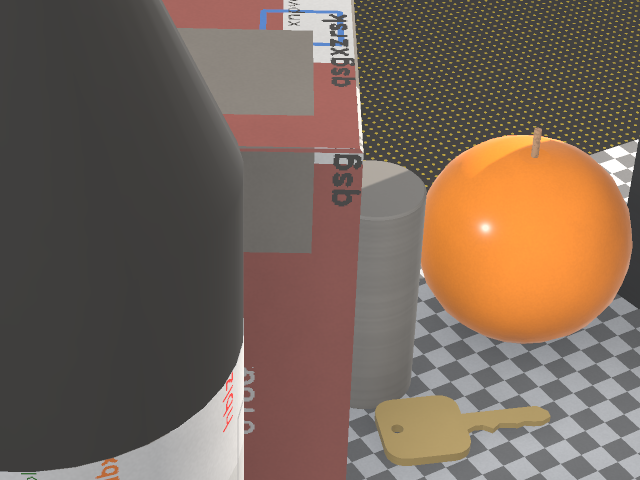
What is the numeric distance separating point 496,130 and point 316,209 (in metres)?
1.489

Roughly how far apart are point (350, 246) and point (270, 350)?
0.036 meters

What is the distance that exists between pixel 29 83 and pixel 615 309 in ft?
1.144

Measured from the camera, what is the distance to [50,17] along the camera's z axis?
0.745 feet

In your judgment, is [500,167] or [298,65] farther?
[500,167]

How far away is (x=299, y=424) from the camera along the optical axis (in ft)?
1.223

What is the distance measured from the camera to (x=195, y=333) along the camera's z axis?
25.8 cm

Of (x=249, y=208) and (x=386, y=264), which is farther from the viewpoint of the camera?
(x=386, y=264)

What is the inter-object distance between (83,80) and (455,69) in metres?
1.713

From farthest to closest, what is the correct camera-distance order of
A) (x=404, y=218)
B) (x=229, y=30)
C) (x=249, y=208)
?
1. (x=404, y=218)
2. (x=229, y=30)
3. (x=249, y=208)

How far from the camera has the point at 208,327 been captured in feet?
0.856

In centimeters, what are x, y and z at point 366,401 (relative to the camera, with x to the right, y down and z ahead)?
(1.5, 5.2, 49.0)

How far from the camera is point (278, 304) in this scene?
0.351 meters

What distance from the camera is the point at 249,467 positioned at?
1.251 ft

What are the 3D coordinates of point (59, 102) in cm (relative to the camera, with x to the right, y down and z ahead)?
(-4.0, -2.1, 23.0)

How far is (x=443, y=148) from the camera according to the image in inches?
69.60

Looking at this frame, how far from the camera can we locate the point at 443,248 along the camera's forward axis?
49.4 cm
